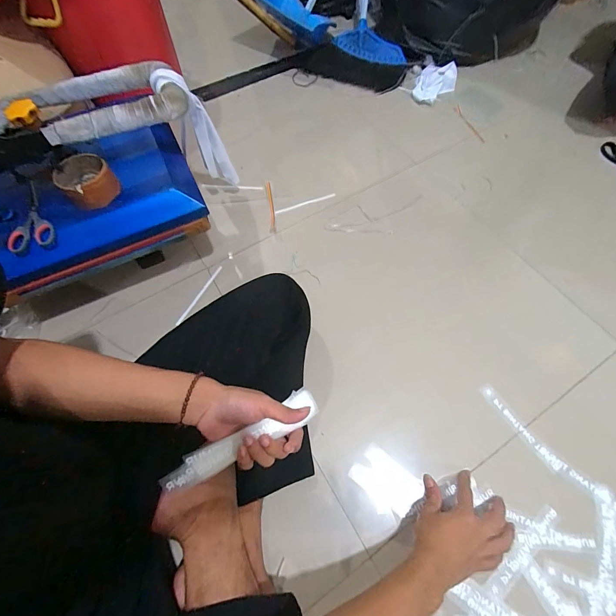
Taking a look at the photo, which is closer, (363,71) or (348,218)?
(348,218)

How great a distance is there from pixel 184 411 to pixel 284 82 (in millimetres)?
1001

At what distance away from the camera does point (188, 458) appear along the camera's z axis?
421 millimetres

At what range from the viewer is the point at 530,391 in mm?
585

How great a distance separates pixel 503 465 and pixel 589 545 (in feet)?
0.47

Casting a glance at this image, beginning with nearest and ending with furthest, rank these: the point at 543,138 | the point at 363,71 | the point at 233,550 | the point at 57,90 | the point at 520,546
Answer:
the point at 233,550 → the point at 520,546 → the point at 57,90 → the point at 543,138 → the point at 363,71

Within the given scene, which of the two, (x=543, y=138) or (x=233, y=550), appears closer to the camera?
(x=233, y=550)

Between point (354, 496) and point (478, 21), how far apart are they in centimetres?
124.8

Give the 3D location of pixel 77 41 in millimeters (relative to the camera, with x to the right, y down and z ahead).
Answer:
(-634, -737, 892)

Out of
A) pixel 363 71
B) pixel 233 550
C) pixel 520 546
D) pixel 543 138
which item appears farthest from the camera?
pixel 363 71

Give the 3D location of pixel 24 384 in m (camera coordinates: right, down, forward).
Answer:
(-0.308, 0.082, 0.374)

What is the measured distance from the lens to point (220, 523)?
441mm

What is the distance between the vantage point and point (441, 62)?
3.252 feet

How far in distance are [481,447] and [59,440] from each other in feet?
2.10

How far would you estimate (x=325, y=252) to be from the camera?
0.73 metres

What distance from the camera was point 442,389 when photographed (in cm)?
61.1

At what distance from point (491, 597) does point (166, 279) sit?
2.556ft

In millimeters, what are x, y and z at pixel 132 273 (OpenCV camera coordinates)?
(-381, -77, 728)

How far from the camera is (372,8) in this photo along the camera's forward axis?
1014 mm

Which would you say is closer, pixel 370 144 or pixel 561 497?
pixel 561 497

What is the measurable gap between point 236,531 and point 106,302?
51.7cm

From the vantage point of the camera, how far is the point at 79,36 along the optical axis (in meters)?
0.88

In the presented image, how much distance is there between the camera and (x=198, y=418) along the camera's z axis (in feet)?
1.38
